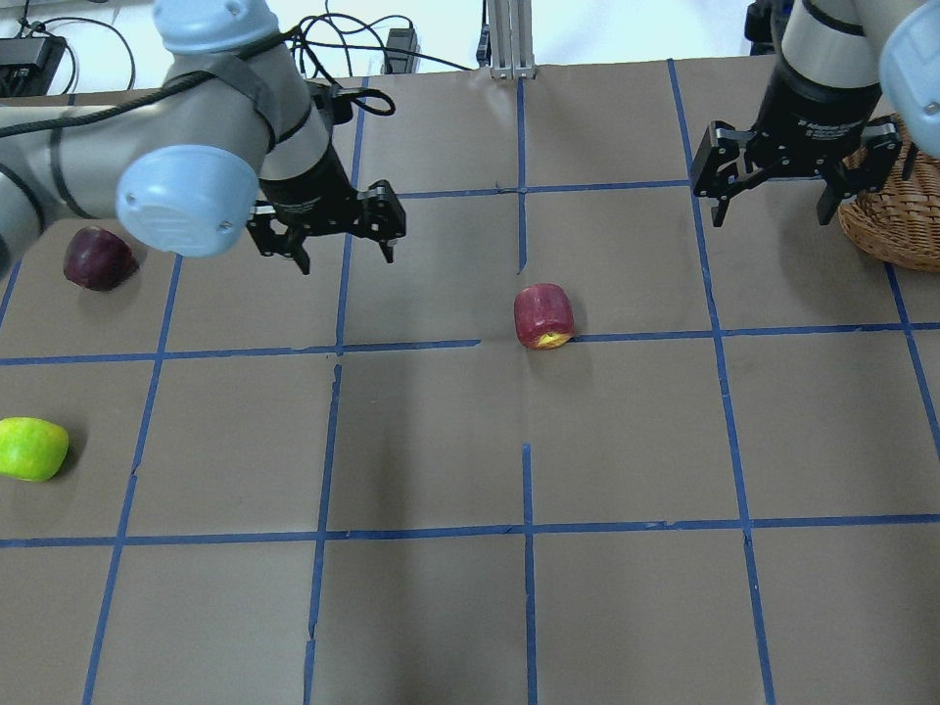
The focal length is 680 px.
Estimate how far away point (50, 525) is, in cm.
81.9
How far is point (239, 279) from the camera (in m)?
0.946
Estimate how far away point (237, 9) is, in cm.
45.2
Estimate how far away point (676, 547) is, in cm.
77.0
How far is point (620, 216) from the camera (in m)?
0.952
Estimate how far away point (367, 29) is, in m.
1.211
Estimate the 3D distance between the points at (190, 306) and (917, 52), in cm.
88.7
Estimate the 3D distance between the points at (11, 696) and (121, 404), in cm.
33.8
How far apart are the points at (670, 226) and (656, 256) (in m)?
0.052
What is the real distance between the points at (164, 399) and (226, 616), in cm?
28.8
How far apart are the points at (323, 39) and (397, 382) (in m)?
0.729
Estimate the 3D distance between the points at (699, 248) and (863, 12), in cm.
59.0
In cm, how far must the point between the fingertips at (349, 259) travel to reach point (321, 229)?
7.1
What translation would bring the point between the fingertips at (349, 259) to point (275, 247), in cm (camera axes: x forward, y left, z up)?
-4.1, 6.5, 0.7
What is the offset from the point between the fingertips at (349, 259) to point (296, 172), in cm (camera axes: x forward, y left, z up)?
-17.1, 0.4, 5.0
